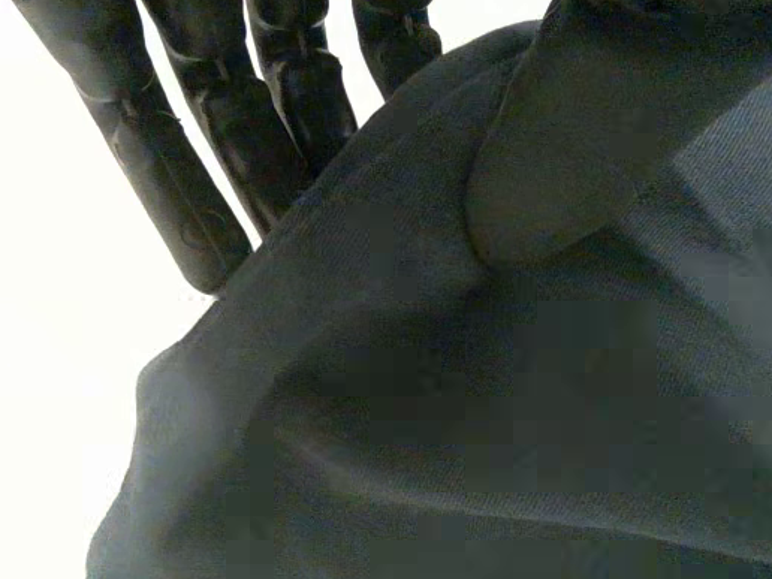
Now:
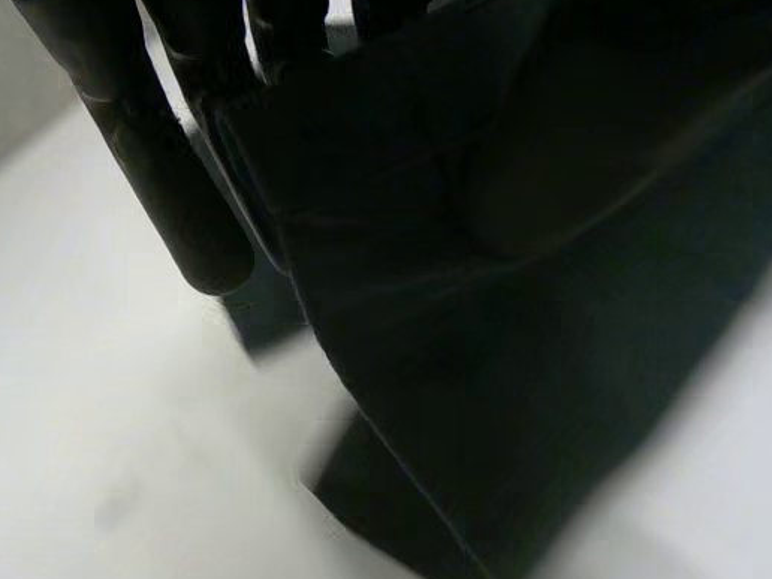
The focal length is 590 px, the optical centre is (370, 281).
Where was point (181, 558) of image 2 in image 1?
out of view
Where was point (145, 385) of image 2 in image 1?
out of view
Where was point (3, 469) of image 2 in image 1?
out of view
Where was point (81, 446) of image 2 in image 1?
out of view
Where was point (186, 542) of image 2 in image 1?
out of view
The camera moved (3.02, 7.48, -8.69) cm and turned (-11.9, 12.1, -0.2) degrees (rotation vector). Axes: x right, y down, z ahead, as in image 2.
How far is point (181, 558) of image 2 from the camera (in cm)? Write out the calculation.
Same point in image 1: out of view, so can't triangulate
Depth by eye ≈ 32.0 cm
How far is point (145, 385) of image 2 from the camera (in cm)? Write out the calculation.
Same point in image 1: out of view, so can't triangulate
Depth by eye ≈ 39.9 cm
